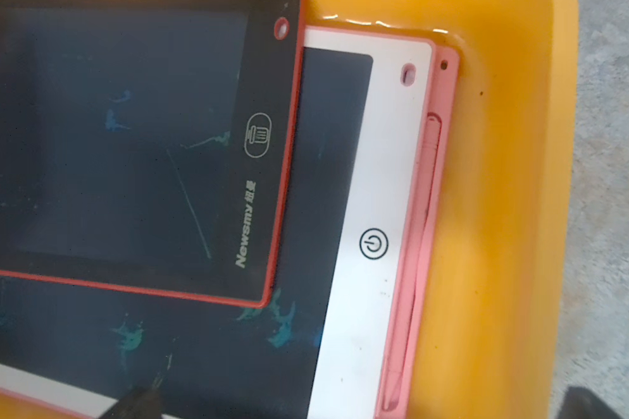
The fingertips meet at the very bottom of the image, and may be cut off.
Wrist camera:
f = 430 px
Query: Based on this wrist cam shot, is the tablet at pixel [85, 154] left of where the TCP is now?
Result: yes
